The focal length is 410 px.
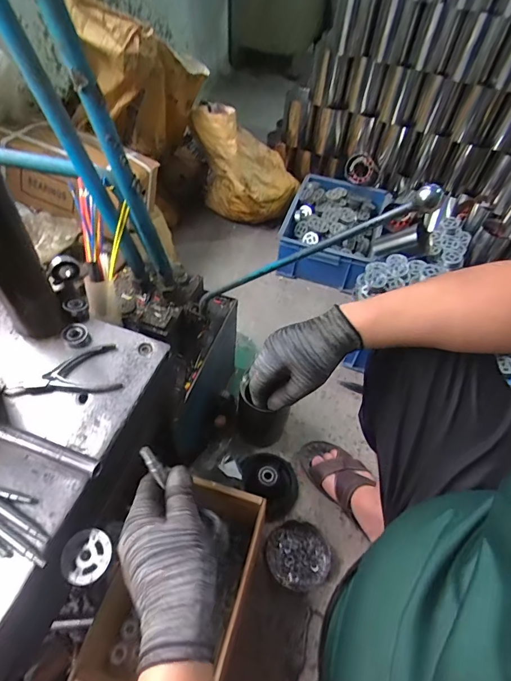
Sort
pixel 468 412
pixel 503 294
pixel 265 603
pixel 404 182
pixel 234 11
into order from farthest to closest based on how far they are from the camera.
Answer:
pixel 234 11
pixel 404 182
pixel 265 603
pixel 468 412
pixel 503 294

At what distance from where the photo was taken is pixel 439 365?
51.3 centimetres

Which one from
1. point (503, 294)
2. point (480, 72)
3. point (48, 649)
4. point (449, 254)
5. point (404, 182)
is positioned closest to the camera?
point (503, 294)

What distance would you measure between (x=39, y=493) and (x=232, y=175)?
3.609ft

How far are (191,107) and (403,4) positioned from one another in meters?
0.75

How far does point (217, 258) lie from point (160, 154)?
14.75 inches

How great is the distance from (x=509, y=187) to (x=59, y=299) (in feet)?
4.21

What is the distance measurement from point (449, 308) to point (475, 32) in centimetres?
129.1

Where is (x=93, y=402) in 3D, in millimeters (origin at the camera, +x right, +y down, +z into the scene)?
(-207, 79, 518)

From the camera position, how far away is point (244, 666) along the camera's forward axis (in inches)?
28.54

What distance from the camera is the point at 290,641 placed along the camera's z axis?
29.38 inches

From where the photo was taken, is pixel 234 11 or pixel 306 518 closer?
pixel 306 518

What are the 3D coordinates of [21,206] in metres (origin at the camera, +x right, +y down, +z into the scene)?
(-0.590, -0.337, 1.028)

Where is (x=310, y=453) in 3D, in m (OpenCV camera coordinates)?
(0.129, 0.266, 0.956)

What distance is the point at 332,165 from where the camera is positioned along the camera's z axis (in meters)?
1.67

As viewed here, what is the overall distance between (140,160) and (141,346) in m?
0.73

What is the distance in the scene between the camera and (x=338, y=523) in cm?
87.7

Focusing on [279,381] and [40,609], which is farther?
[40,609]

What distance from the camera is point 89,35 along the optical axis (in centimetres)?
91.2

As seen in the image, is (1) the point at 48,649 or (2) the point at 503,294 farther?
(1) the point at 48,649

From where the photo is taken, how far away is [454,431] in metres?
0.51

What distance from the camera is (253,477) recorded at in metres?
0.88

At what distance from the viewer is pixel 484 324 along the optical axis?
45.6cm
